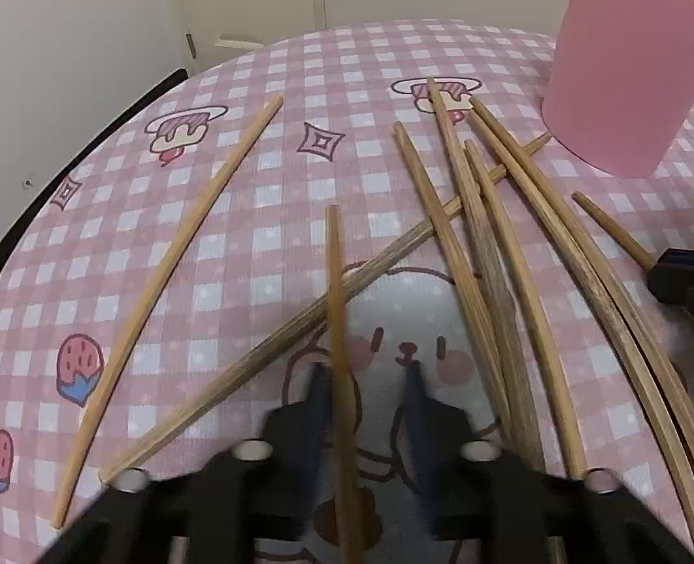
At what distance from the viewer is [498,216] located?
6.14 inches

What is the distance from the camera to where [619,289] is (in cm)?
13.7

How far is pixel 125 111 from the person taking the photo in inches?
51.14

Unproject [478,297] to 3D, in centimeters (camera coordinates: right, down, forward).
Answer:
(4.6, 0.5, 13.9)

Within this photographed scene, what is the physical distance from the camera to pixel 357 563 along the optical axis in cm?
9.9

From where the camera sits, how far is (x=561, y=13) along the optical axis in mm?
319

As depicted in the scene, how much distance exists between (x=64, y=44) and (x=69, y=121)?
0.937ft

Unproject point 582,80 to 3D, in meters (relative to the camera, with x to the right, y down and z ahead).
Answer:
(0.113, -0.098, 0.154)

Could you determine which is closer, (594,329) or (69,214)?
(594,329)

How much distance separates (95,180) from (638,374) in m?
0.28

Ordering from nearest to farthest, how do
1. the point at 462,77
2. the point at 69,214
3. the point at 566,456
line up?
the point at 566,456
the point at 69,214
the point at 462,77

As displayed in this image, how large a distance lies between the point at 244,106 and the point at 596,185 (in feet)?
0.65

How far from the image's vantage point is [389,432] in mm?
121

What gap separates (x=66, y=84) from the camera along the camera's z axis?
1.01m

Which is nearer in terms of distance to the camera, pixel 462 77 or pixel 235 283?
pixel 235 283

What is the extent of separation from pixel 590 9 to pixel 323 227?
0.16 m

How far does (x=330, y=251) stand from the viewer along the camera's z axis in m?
0.16

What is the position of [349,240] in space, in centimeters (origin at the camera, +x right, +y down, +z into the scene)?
(0.1, -1.6, 16.0)

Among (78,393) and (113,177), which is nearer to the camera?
(78,393)

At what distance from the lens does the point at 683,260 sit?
0.12 metres

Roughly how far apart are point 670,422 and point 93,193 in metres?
0.29

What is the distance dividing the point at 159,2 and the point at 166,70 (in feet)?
0.98

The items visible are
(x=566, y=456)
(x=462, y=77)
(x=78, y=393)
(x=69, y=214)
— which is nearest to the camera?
(x=566, y=456)
